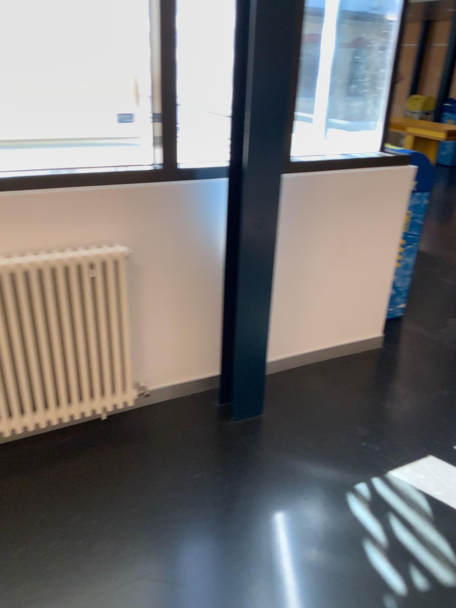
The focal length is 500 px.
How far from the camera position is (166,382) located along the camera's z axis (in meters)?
2.47

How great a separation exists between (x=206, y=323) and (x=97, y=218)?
691 millimetres

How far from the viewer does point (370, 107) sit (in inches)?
99.2

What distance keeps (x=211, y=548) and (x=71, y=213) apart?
4.32ft

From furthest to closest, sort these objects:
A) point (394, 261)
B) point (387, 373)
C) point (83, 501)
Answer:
1. point (394, 261)
2. point (387, 373)
3. point (83, 501)

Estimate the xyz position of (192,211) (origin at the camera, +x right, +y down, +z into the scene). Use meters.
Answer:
(-0.15, -0.37, 2.15)

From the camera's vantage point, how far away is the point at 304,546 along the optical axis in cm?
174

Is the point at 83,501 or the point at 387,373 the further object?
the point at 387,373

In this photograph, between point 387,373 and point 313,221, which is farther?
point 387,373

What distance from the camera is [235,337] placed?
2.18 metres

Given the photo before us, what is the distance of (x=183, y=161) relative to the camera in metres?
2.07

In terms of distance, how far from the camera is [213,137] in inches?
77.0

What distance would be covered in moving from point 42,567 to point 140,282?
1.11 metres

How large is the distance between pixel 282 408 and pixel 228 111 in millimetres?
1378

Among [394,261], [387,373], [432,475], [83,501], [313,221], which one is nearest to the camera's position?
[83,501]

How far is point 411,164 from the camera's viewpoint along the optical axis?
2.87 metres

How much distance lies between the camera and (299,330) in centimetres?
276

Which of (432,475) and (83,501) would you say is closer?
(83,501)

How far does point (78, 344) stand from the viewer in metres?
2.07

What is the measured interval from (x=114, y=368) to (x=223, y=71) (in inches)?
50.3

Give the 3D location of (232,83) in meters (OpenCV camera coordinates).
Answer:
(0.02, -0.74, 1.75)

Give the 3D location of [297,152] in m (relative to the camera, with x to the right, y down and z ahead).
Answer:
(0.33, -0.68, 2.35)

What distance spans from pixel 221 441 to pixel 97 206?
1126mm
